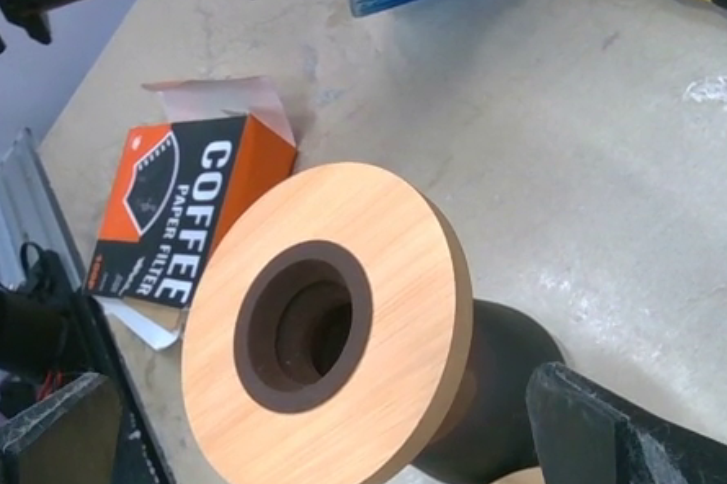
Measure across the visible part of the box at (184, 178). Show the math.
Physical span ≈ 18.2 cm
Endpoints: (100, 301), (253, 79)
Apparent span = sqrt((253 - 100)^2 + (301 - 79)^2) = 270 px
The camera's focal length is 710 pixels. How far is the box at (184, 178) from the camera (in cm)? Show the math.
Distance = focal length * physical span / apparent span = 710 * 18.2 / 270 = 47.9 cm
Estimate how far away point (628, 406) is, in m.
0.117
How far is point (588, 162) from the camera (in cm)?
35.1
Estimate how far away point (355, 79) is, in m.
0.473
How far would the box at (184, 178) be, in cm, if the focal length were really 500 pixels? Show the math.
Distance = focal length * physical span / apparent span = 500 * 18.2 / 270 = 33.7 cm
